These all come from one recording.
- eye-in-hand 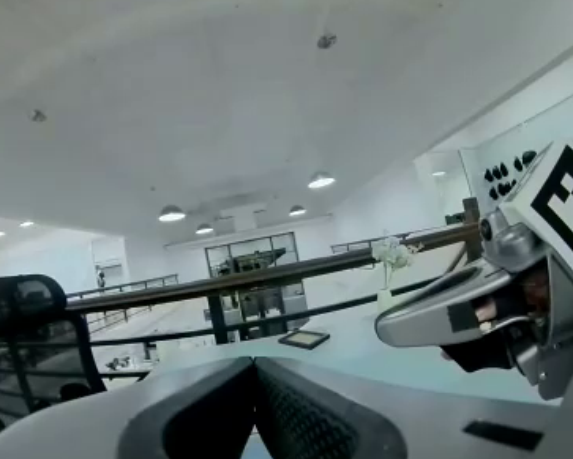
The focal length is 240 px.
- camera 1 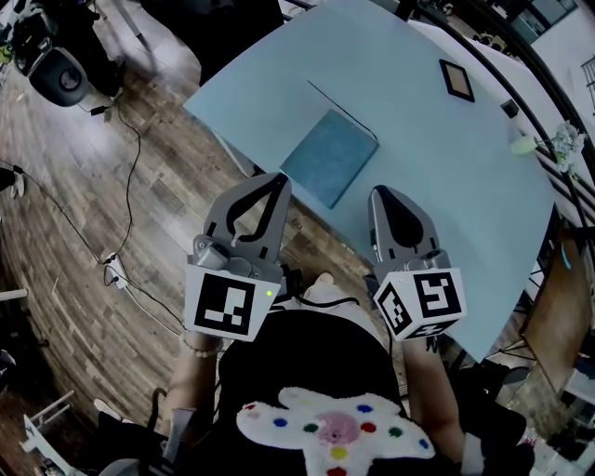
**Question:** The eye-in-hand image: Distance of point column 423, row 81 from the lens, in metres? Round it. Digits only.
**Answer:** 2.64

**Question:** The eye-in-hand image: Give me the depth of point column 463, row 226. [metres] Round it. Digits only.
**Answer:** 1.14

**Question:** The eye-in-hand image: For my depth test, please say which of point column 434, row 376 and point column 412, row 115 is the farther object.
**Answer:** point column 412, row 115

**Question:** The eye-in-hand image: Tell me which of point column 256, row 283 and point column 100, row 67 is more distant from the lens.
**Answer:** point column 100, row 67

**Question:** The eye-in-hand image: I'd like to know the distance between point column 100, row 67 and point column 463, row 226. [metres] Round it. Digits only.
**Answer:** 3.57

